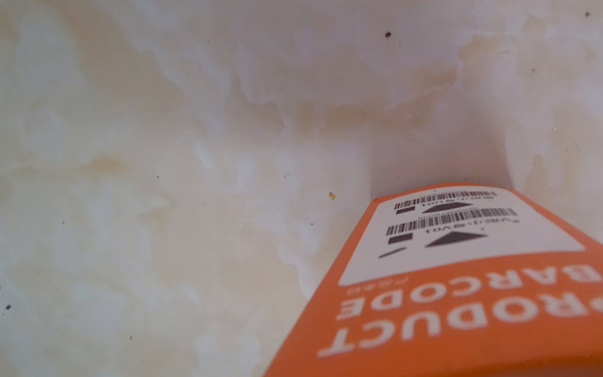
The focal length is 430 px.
How far does pixel [374, 101] lie from the point of view of this shot (centimeters)? Answer: ~15.4 cm
Need depth of pixel [195, 212] from the camera. Measure in centimeters. Answer: ~18.0 cm
What's the range from the camera to pixel [439, 132] (centimeters)? Answer: ~14.8 cm
Say which is nearer to the lens: pixel [176, 188] or pixel [485, 141]. Answer: pixel [485, 141]
Determine whether pixel [404, 49] is located at a distance greater than 36 cm from the camera. Answer: no
Taking depth into account, what's the distance between pixel [176, 188] and pixel [404, 49] (centimeters)? Answer: ~9.9 cm
Can you estimate how far pixel [555, 1] is from pixel [439, 132] (centimeters)? Answer: ~5.6 cm
How far back from the lens is pixel [555, 1] (centimeters)? Answer: ~13.1 cm
